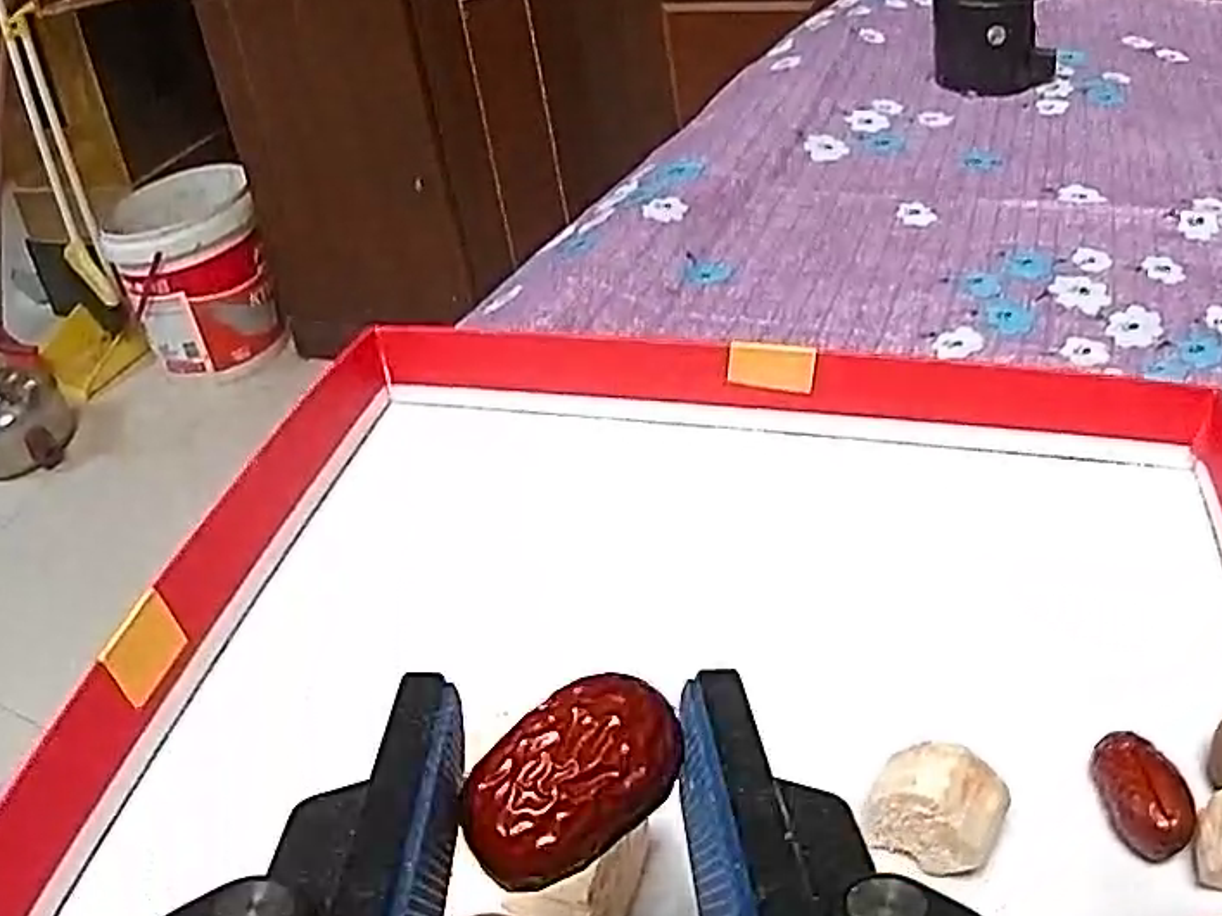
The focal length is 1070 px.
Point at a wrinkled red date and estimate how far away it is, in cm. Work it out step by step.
Location: (585, 764)
Opposite edges: (475, 855), (666, 700)
Apparent size = sqrt((666 - 475)**2 + (855 - 700)**2) = 246 px
Real size ~ 2.7 cm
Depth = focal length * real size / apparent size = 1070 * 2.7 / 246 = 11.7 cm
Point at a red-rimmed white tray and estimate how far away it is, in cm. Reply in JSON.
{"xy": [1008, 562], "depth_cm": 25.0}
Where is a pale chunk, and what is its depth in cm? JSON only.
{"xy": [941, 804], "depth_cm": 17.2}
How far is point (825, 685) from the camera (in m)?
0.226
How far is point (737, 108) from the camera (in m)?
0.543
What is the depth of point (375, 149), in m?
1.606
